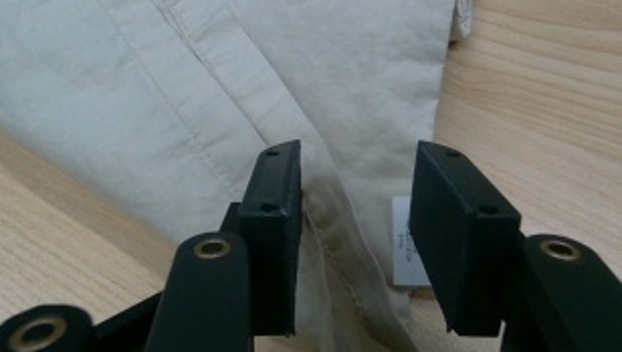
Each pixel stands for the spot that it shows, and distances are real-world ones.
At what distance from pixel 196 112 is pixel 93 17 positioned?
0.169ft

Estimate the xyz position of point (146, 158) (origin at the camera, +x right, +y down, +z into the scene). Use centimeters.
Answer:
(-4.2, -0.4, 11.2)

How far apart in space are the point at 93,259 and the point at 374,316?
0.300 feet

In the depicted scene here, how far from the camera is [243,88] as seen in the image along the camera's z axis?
0.124 m

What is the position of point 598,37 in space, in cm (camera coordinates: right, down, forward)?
(12.5, -6.0, 18.6)

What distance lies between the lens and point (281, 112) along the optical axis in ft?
0.395

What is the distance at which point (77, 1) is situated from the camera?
0.137 meters

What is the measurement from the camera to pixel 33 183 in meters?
0.152

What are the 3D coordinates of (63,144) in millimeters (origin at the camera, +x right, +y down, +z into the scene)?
(-67, -9, 119)

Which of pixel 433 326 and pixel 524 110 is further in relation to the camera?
pixel 524 110

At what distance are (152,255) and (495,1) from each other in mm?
182

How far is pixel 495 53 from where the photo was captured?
0.182 meters

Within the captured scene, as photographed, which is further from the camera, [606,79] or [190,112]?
[606,79]

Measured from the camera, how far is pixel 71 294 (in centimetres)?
13.3

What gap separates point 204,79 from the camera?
12.1 centimetres

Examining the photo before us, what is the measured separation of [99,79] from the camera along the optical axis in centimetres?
12.5

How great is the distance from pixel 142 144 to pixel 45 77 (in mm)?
43

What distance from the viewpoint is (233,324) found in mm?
55

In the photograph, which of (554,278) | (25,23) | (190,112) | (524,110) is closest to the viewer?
(554,278)

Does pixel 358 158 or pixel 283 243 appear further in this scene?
pixel 358 158

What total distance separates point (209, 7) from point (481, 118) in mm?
106

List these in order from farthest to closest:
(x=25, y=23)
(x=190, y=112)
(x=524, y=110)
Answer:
(x=524, y=110)
(x=25, y=23)
(x=190, y=112)

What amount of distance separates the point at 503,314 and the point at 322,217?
44 millimetres
